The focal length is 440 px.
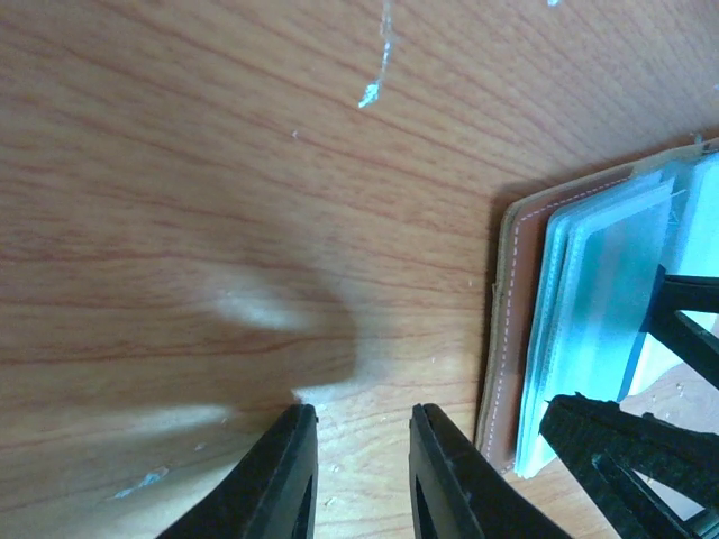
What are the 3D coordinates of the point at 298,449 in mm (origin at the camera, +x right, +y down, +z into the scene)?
(-10, 32, 78)

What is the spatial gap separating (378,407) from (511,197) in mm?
63

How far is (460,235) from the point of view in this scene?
0.348 ft

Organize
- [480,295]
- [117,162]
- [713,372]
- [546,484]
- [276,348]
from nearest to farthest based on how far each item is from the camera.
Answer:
[117,162] < [276,348] < [480,295] < [713,372] < [546,484]

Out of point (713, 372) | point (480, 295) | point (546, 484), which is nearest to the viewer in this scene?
point (480, 295)

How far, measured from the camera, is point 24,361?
0.208 ft

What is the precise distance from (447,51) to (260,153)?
1.72 inches

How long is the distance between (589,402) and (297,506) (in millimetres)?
74

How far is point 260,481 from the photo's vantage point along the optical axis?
0.203ft

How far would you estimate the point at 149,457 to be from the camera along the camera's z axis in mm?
80

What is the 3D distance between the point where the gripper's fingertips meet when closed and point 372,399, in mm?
14

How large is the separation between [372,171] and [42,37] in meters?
0.054

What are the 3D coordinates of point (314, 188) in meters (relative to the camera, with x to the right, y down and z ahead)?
(-0.008, -0.015, 0.080)

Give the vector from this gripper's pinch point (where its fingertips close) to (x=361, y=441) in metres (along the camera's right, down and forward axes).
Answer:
(0.000, 0.009, 0.017)

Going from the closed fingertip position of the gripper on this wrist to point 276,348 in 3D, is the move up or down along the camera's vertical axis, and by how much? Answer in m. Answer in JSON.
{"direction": "up", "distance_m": 0.019}

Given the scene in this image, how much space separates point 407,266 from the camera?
10.0cm

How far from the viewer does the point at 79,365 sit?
0.068 meters

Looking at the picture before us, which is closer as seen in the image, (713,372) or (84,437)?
(84,437)

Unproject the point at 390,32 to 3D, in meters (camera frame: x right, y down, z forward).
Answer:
(0.006, -0.043, 0.078)

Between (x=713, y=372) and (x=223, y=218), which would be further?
(x=713, y=372)

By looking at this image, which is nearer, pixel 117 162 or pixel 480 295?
pixel 117 162

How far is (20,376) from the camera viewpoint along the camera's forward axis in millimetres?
64

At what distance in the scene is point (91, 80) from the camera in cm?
5.7

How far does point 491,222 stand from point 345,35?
0.193ft

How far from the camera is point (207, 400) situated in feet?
0.272

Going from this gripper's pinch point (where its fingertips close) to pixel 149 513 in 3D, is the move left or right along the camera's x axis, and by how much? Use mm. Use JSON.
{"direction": "left", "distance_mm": 41}

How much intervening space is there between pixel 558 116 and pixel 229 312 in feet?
0.308
